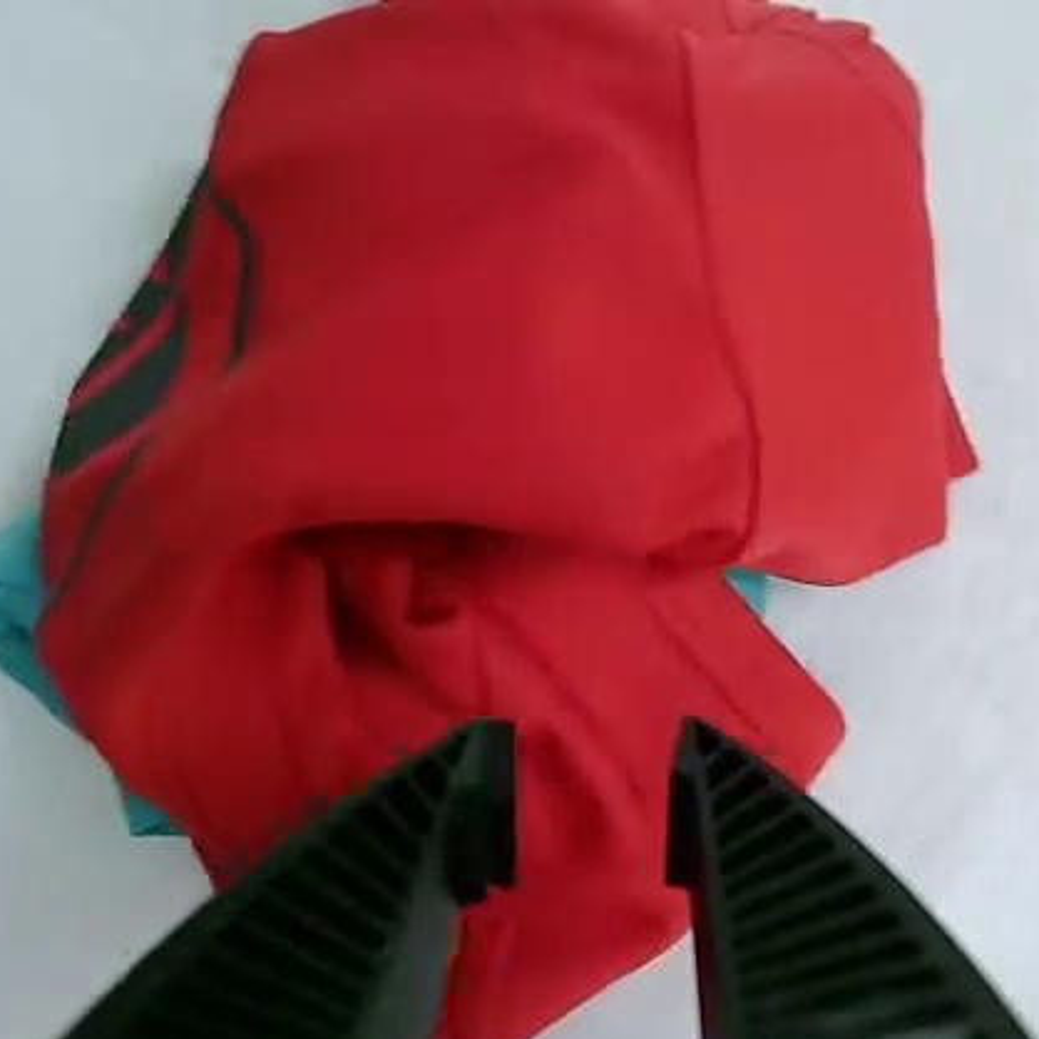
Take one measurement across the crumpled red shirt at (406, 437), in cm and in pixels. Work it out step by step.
Actual span ≈ 13.6 cm
Opposite edges: (133, 299), (754, 614)
Apparent span = √((754 − 133)² + (614 − 299)²) = 696 px
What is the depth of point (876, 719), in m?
0.236
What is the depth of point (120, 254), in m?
0.281
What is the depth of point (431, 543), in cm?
19.7
